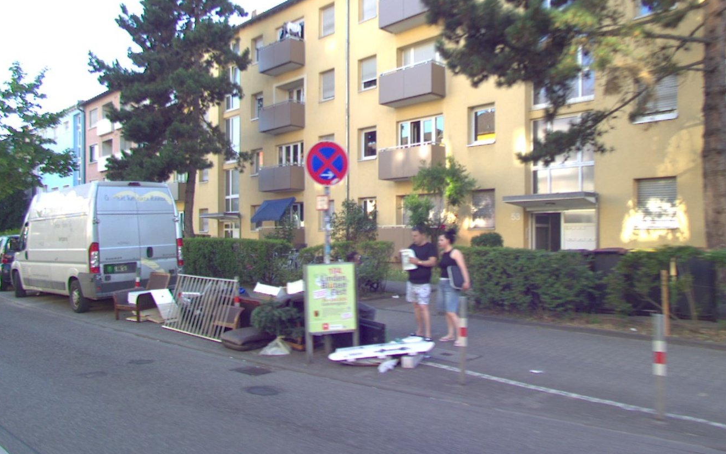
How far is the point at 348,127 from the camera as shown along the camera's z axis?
896 inches

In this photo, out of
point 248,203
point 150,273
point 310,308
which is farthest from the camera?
point 248,203

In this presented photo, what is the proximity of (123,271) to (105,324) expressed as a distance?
4.61ft

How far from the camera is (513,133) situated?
17.2m

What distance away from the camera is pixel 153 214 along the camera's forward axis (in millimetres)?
12020

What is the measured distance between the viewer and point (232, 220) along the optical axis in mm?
28332

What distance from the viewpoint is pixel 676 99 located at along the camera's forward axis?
45.9 ft

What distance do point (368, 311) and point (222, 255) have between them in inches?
348

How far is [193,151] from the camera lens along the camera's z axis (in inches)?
848

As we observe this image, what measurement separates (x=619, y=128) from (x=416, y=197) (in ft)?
19.6

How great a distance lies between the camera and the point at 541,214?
17.5m

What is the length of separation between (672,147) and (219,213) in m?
22.8

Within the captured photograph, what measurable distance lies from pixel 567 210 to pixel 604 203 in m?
1.21

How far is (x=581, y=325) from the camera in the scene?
8.50 metres

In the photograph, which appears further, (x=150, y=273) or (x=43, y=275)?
(x=43, y=275)

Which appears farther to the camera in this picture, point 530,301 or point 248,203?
point 248,203

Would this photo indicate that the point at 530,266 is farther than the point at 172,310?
No

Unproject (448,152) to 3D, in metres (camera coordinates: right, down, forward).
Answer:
(2.98, -2.52, 19.05)

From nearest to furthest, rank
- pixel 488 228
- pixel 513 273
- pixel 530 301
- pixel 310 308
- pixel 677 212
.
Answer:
pixel 310 308, pixel 530 301, pixel 513 273, pixel 677 212, pixel 488 228

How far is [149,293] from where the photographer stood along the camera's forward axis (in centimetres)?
1099

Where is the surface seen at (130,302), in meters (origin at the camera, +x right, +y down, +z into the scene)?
(-4.46, 1.39, 10.59)

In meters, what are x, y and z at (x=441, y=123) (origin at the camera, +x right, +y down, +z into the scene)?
(2.78, -3.53, 19.32)

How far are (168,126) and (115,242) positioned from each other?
14301 mm
